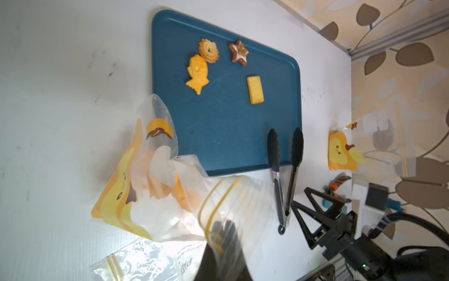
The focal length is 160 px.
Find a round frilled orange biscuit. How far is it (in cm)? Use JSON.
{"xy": [208, 50], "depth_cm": 29.7}
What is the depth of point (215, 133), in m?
0.30
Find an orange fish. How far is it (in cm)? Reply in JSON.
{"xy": [198, 73], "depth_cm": 27.2}
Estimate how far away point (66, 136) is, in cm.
20.2
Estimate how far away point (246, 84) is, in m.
0.35
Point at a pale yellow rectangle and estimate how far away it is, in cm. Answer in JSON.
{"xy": [255, 89], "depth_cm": 34.6}
